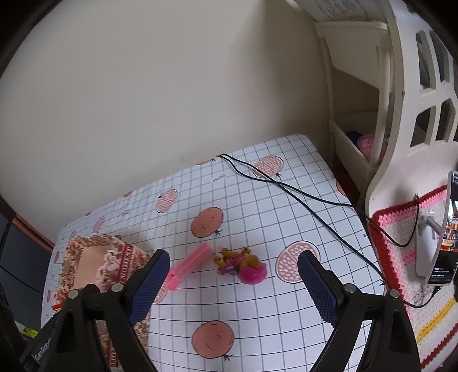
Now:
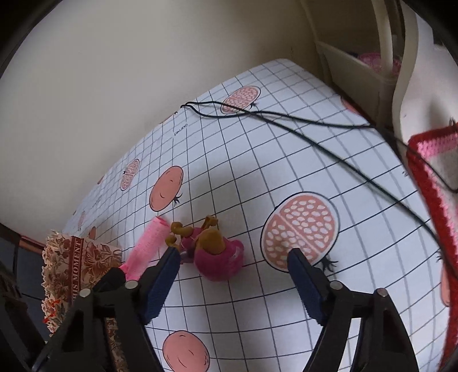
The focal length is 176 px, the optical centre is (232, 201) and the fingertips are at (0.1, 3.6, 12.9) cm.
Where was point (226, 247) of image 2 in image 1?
[261, 265]
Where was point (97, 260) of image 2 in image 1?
[141, 265]
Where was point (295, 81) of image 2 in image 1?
[308, 161]
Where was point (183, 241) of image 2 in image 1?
[230, 260]
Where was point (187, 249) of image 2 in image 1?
[233, 265]
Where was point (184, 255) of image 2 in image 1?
[230, 269]
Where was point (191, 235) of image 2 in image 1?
[237, 257]
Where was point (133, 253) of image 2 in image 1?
[181, 264]
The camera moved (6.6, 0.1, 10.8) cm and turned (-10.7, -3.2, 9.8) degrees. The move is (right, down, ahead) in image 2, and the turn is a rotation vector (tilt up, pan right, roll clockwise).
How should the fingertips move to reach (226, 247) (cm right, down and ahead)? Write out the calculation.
Same point in image 1: (261, 265)
Lens distortion: small
Corrected for the turn = (261, 265) rotated by (10.7, 3.2, -9.8) degrees = (277, 224)
Disparity in x = 277 - 226 = 51 px
Pixels from centre = 277 - 232 = 45 px
Depth = (focal length × move right - pixels from centre × move ahead) / disparity = (176 × 6.6 - 45 × 10.8) / 51 = (1161.6 - 486) / 51 = 675.6 / 51 = 13.2 cm
Right of the camera = (x - centre x) × depth / focal length = (226 - 232) × 13.2 / 176 = -0.4 cm
Down from the camera = (y - centre y) × depth / focal length = (247 - 201) × 13.2 / 176 = 3.4 cm
From the fingertips = (right, down, depth) - fingertips = (-0.4, 3.4, 13.2) - (0.1, 3.6, 12.9) = (-0.5, -0.2, 0.3) cm
Between the fingers? yes
